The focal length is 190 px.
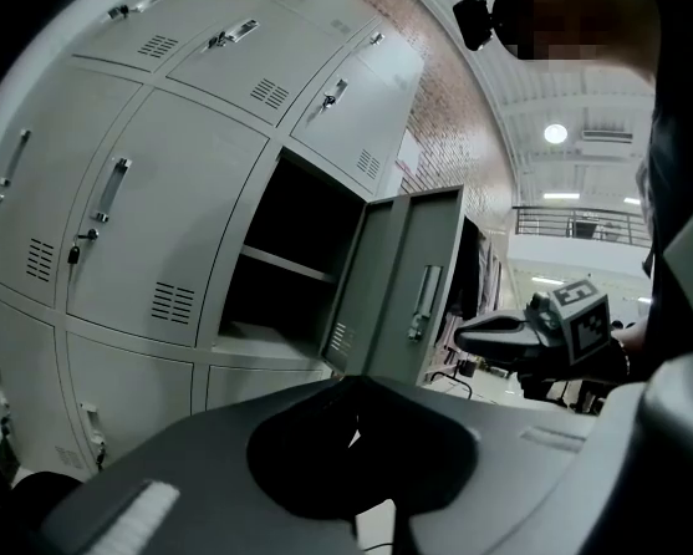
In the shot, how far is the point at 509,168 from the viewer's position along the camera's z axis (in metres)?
3.228

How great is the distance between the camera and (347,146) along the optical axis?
1.361 ft

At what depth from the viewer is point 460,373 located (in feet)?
7.384

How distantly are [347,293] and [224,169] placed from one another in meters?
0.350

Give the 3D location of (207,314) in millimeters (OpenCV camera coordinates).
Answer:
(-241, 59, 285)

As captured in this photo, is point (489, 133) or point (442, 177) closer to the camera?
point (442, 177)

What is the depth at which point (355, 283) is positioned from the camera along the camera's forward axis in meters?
0.432

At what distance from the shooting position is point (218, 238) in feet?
0.948

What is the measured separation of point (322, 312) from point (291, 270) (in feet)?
0.529

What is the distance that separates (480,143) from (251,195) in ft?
12.165

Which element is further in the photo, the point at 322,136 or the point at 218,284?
the point at 322,136

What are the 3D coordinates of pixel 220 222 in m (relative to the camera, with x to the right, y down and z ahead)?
(-0.214, -0.096, 0.288)

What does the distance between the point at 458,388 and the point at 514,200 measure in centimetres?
482.3

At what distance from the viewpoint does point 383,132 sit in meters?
0.477

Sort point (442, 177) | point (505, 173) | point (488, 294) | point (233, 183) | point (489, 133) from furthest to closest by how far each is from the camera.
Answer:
point (505, 173) → point (489, 133) → point (442, 177) → point (488, 294) → point (233, 183)

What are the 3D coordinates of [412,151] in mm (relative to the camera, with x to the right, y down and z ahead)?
(489, -991, 1263)

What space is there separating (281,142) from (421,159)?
1427mm

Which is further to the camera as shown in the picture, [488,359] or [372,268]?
[372,268]

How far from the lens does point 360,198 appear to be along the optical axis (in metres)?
0.460

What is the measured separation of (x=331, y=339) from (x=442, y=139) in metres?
2.168

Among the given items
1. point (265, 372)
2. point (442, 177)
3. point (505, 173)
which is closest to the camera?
point (265, 372)

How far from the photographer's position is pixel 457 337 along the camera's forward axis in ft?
0.676

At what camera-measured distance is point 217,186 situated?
27.6 cm
